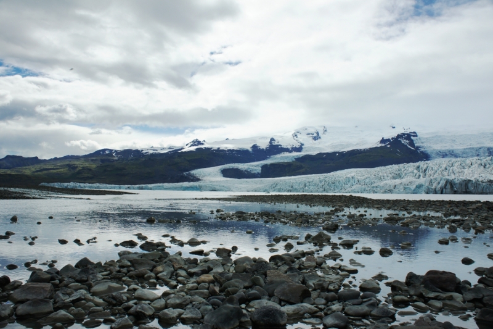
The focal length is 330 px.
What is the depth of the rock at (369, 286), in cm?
638.7
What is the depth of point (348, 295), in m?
5.883
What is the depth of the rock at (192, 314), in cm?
518.8
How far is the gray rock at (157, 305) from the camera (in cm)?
559.4
